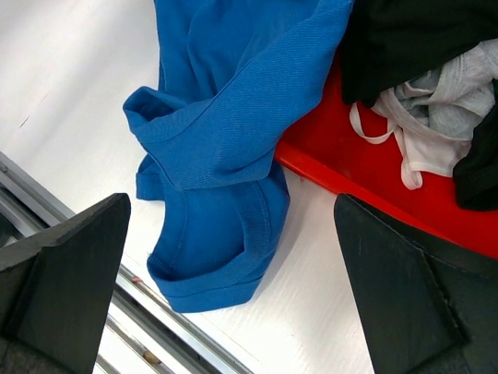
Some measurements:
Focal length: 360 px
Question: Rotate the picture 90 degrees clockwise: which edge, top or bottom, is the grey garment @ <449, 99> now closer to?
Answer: bottom

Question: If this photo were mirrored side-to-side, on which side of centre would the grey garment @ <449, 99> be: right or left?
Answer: left

